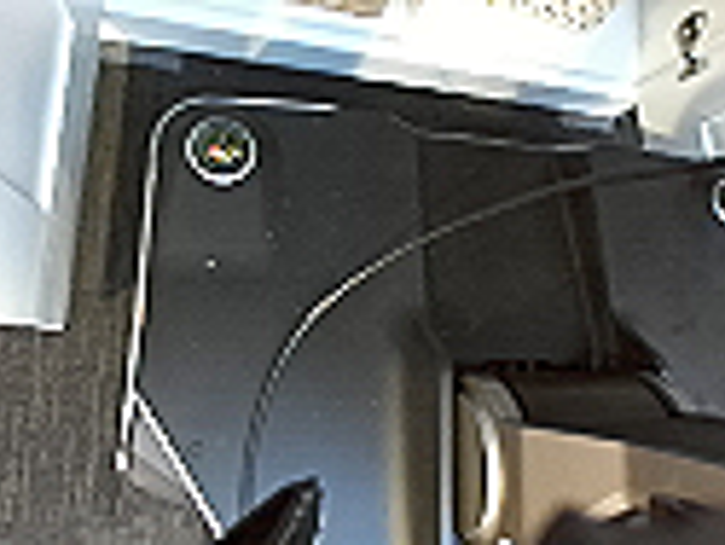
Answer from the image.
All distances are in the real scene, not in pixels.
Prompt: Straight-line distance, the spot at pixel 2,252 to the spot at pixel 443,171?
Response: approximately 0.383 metres

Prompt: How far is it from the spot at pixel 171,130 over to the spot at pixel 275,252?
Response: approximately 0.126 metres

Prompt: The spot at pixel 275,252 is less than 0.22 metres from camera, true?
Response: no

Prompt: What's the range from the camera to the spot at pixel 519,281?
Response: approximately 0.501 metres

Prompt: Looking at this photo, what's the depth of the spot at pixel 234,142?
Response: approximately 0.423 metres

